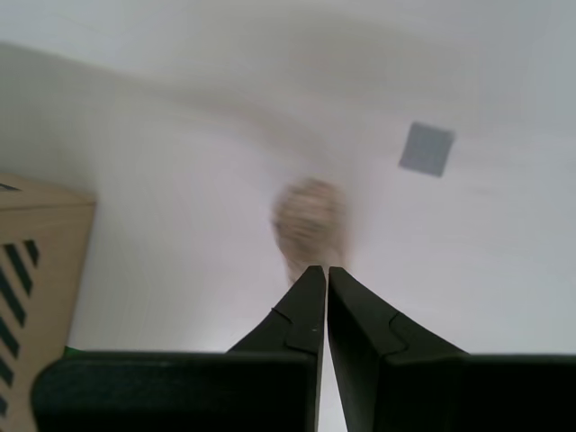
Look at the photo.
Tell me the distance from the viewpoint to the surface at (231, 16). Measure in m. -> 0.192 m
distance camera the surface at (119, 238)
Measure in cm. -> 20.7 cm
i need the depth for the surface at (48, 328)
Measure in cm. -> 18.9 cm
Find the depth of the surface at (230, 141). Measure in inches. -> 7.8 in
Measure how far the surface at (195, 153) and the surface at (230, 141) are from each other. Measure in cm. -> 2.1 cm
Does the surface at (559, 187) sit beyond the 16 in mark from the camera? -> no
